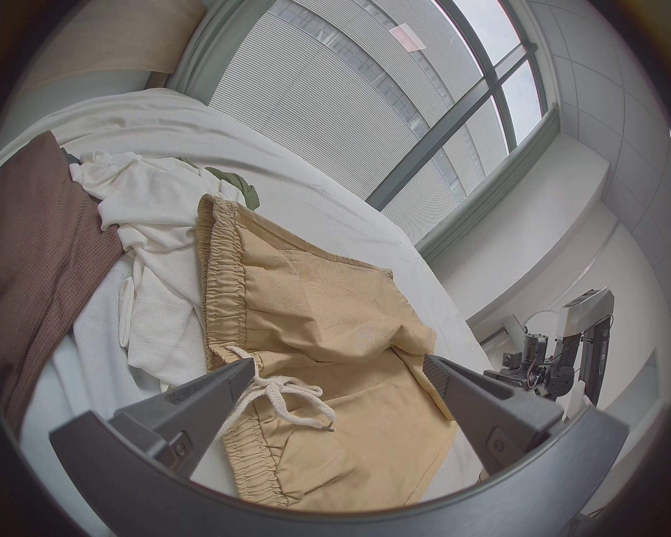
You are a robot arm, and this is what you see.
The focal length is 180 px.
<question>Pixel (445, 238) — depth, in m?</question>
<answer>It's 1.70 meters away.</answer>
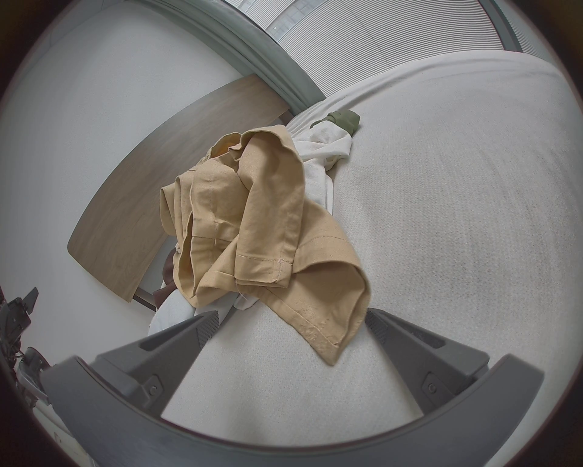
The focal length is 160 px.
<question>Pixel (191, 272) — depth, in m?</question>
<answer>It's 0.13 meters away.</answer>
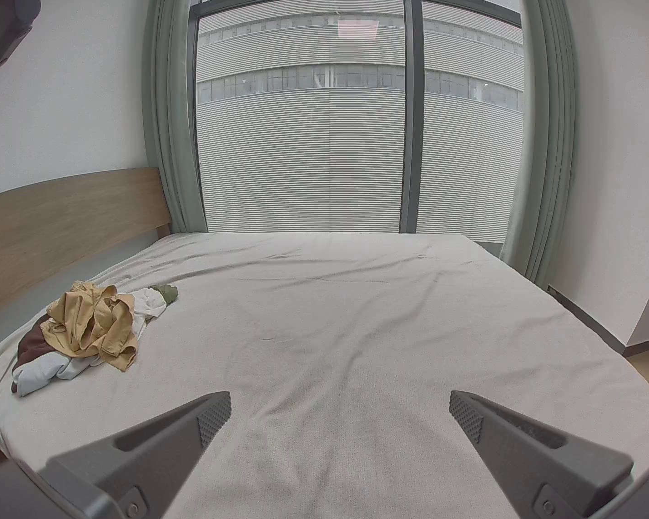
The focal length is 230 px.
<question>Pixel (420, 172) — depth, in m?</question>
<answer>It's 1.27 meters away.</answer>
